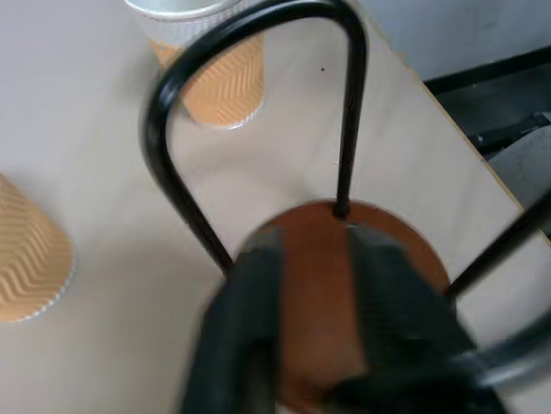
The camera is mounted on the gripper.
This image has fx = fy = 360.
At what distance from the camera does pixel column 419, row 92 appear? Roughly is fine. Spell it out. Twenty-four centimetres
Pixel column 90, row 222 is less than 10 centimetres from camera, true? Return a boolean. False
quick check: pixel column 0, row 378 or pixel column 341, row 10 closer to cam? Pixel column 341, row 10
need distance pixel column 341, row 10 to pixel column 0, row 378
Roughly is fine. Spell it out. Twenty-two centimetres
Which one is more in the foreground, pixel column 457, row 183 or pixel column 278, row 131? Pixel column 457, row 183
